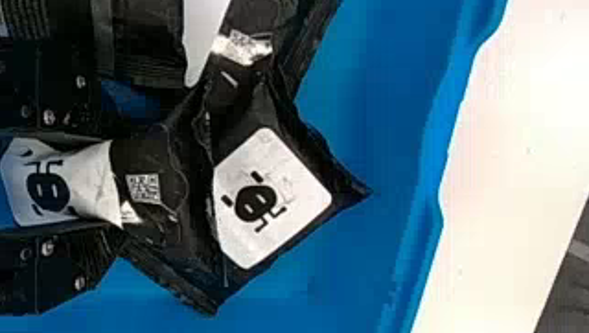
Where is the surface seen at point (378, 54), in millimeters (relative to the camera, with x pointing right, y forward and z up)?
(45, 225, 61)

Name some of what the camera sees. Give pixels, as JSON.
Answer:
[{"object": "white label", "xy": [56, 186]}]

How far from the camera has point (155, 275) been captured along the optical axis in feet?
0.753

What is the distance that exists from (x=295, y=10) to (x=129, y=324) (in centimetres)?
19.9

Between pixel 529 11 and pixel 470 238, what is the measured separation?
0.157 meters

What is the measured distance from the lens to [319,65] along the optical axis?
23.5 centimetres

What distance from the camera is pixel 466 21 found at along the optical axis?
18.0 cm

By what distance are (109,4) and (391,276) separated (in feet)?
0.601

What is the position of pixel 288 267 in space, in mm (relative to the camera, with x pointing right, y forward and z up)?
(-5, 266, -68)

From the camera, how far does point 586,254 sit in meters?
1.051

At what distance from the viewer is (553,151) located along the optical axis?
0.997 feet

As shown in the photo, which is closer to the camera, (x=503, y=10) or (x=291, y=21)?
(x=503, y=10)

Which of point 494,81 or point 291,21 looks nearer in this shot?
point 291,21

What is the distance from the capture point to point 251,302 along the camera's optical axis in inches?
10.32

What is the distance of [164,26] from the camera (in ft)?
0.546

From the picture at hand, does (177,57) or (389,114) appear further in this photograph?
(389,114)

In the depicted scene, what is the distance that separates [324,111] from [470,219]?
14.5 cm

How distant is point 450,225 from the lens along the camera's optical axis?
0.981ft
